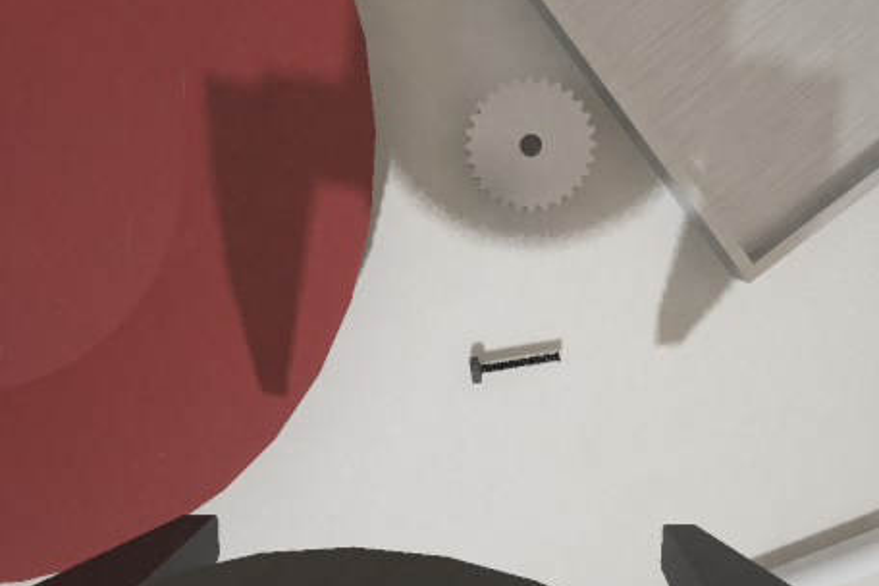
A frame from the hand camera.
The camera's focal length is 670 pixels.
Question: Which gripper-frame move puts the fingers right at the gear at pixel <540, 122>?
Options: 22 mm right, 88 mm down, 37 mm forward | 22 mm left, 88 mm up, 37 mm forward | 22 mm left, 88 mm down, 37 mm forward | 22 mm right, 88 mm up, 37 mm forward
Answer: 22 mm right, 88 mm up, 37 mm forward

Question: Up or down, going by the wrist camera, to point the end effector at the bolt at pixel <504, 365>?
Options: down | up
Answer: up

Question: What left-right shift would put the TCP in line with the bolt at pixel <504, 365>? Report lengths in millimetres. Roughly is fine.
Answer: 13 mm right

Question: how far sideways is the pen at pixel <804, 575> from the tool tip
Options: 96 mm right | 96 mm left
Answer: 96 mm right

Question: how far in front of the tool tip is the bolt at pixel <504, 365>, along the approach
Options: 98 mm | 45 mm | 214 mm
Answer: 45 mm

Question: How far must the fingertips go to be at the spot at pixel <531, 187>?
Options: 53 mm | 212 mm | 84 mm | 133 mm
Answer: 84 mm

Question: What's the along-axis gap between the gripper tips and the pen at pixel <804, 575>?
Options: 44 mm | 94 mm
Answer: 44 mm

